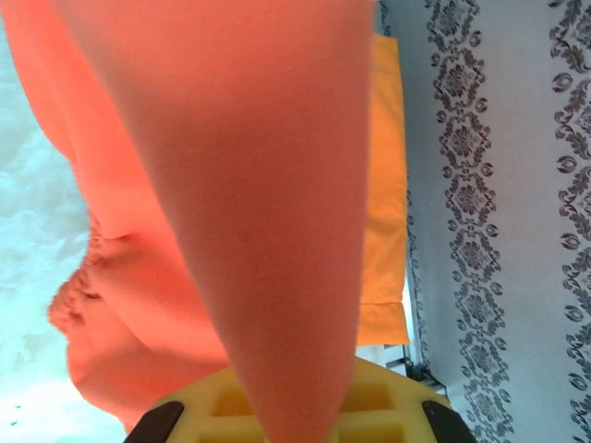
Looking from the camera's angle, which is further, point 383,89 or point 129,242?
point 383,89

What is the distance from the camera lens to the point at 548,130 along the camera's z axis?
0.898ft

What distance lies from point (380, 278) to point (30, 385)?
348mm

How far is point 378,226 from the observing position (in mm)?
353

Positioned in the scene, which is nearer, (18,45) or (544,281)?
(18,45)

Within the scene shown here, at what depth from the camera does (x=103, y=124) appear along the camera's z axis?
0.628ft

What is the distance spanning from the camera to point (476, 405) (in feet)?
1.37

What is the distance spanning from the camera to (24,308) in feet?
1.09

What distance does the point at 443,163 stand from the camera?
1.289 feet

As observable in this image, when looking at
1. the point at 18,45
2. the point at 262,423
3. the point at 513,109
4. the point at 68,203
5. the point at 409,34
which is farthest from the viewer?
the point at 409,34

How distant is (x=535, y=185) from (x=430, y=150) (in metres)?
0.13

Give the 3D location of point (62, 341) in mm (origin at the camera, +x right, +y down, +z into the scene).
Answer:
(-223, 110, 343)

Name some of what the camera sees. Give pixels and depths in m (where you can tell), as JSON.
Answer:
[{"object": "red-orange shorts", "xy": [249, 167]}, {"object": "orange shorts", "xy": [386, 184], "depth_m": 0.362}]

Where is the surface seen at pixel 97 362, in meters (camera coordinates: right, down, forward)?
(-0.122, 0.084, 0.221)

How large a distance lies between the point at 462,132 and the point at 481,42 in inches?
3.16

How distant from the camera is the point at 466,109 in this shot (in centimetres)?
34.8

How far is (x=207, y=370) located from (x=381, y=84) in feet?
0.94

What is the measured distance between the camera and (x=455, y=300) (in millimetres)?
418
